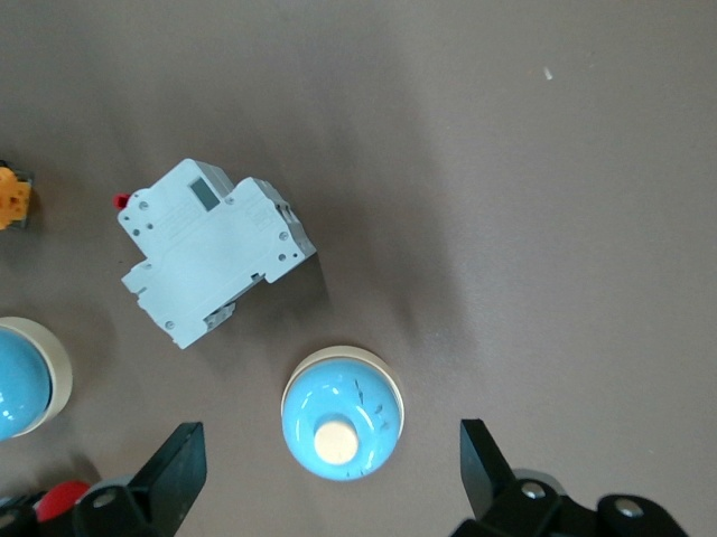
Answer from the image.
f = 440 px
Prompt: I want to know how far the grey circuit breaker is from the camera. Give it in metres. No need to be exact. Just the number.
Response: 0.19

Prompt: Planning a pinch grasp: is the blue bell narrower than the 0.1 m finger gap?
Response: Yes

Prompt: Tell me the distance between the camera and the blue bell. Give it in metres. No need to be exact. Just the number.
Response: 0.19

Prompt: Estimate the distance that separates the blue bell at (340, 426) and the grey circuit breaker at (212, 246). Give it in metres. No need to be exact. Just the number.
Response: 0.10

